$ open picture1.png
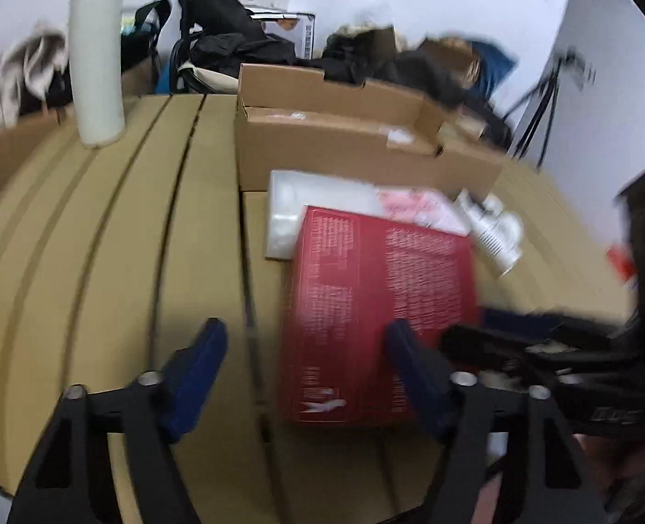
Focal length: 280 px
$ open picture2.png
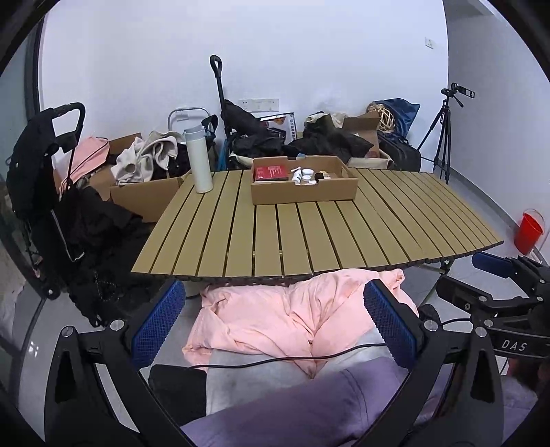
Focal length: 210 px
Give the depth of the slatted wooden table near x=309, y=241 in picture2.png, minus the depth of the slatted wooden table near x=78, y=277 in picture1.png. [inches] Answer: 13.2
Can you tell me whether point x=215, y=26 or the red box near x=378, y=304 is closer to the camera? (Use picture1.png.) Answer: red box near x=378, y=304
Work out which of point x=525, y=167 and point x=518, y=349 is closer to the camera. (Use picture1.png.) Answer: point x=518, y=349
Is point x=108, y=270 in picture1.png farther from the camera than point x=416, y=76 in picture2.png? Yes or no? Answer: No.
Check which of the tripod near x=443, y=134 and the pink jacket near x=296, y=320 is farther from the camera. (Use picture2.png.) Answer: tripod
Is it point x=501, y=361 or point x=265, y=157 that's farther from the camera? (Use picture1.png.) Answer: point x=265, y=157
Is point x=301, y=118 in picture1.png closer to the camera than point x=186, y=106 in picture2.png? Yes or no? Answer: Yes.
